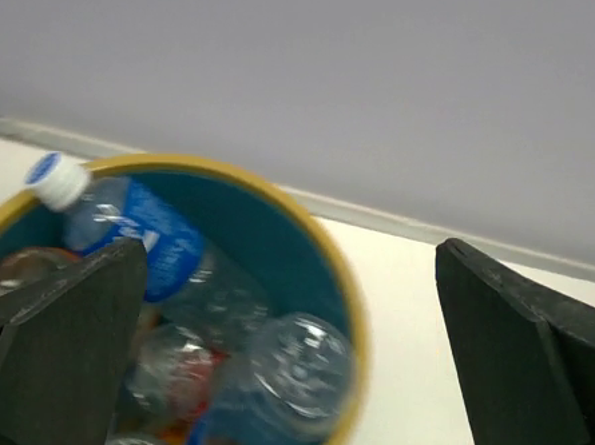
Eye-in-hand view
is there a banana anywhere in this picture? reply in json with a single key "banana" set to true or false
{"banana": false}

Need the farther of the surface at [550, 239] and the surface at [52, 398] from the camera. Reply in plain English.
The farther one is the surface at [550, 239].

Tell me the depth offset from the bin at [346, 287] to the surface at [424, 139]. (Unit: cm) Reply in plain English.
31.3 cm, approximately.

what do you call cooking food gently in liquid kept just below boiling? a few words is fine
simmering

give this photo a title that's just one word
bottles

Report the point-to-point distance between the bin at [346, 287] and the white cap at [60, 183]. (Unit: cm) Reply in plain English.
The distance is about 19.3 cm.

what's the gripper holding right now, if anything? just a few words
nothing, it's open

Determine whether the white cap at [60, 183] or the surface at [151, 162] is closer to the camera. Reply in plain English.
Going with the white cap at [60, 183].

